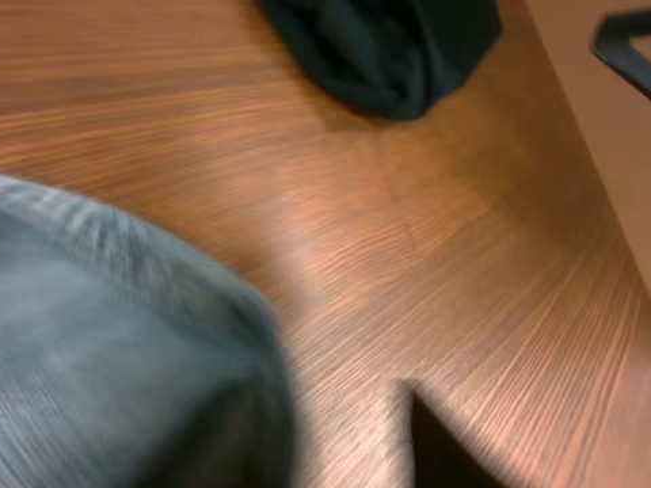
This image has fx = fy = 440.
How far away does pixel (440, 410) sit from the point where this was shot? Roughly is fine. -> 29 centimetres
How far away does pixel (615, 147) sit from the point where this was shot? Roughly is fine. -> 62 centimetres
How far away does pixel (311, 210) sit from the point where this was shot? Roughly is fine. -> 27 centimetres
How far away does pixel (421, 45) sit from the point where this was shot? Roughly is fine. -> 30 centimetres
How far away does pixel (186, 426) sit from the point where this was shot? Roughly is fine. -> 19 centimetres
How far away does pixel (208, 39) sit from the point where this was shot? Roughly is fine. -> 25 centimetres
